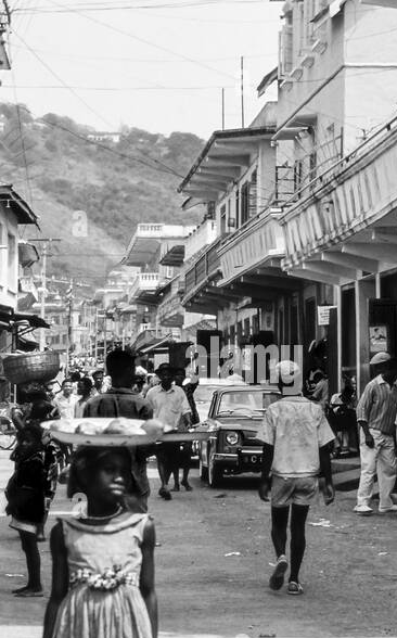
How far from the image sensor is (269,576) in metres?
13.0

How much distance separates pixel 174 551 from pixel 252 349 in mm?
31729

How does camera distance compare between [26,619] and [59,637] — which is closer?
[59,637]

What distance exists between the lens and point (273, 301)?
45486 millimetres

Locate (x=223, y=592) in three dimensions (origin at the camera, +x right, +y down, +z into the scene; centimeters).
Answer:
(20, 215, 1187)

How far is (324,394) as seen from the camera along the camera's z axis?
27180mm

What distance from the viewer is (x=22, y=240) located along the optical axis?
78.7 metres

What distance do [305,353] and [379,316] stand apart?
541 inches

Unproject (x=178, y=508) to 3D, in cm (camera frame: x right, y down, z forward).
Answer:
(-27, 250, 2004)

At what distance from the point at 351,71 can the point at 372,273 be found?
4265 millimetres

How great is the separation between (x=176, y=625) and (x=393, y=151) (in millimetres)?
12450

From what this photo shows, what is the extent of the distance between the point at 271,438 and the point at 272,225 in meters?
22.7

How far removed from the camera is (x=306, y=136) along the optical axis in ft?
119

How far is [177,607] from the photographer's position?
36.5 feet

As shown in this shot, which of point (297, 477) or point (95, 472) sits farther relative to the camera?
point (297, 477)

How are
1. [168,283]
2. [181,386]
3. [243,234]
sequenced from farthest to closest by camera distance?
[168,283]
[243,234]
[181,386]

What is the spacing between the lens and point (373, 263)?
29.7 metres

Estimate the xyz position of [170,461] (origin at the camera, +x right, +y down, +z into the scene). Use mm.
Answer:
(-408, 2101, 22418)

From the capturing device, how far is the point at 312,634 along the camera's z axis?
9994 millimetres

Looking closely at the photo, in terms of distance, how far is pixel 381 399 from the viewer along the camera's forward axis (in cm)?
1846

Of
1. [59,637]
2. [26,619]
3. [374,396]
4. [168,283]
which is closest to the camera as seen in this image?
[59,637]

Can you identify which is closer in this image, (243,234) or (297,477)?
(297,477)

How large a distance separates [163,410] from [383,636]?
11794 millimetres
